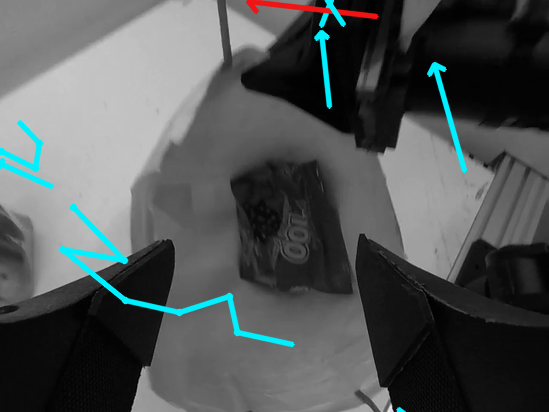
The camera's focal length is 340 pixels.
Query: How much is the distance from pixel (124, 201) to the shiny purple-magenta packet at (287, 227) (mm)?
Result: 254 millimetres.
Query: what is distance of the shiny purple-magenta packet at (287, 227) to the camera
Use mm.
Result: 353 millimetres.
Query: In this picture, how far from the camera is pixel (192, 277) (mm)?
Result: 413 millimetres.
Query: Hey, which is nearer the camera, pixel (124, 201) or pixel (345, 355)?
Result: Pixel (345, 355).
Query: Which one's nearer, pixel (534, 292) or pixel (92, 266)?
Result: Pixel (534, 292).
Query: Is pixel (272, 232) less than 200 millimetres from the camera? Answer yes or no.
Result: No.
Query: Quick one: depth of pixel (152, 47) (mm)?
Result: 596 millimetres.
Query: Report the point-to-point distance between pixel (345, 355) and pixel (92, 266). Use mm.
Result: 333 millimetres.
